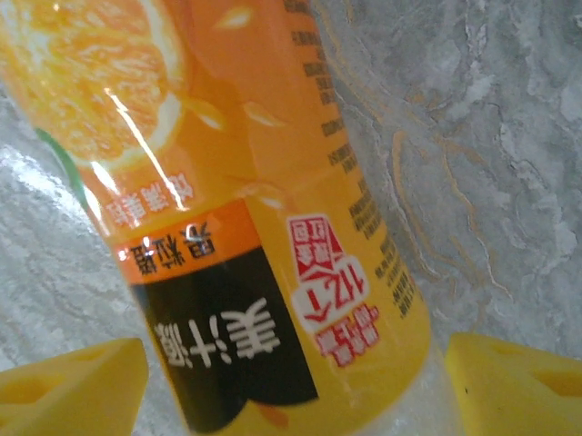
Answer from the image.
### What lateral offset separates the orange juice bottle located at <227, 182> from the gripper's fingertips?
0.011 metres to the left

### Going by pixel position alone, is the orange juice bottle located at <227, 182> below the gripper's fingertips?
no

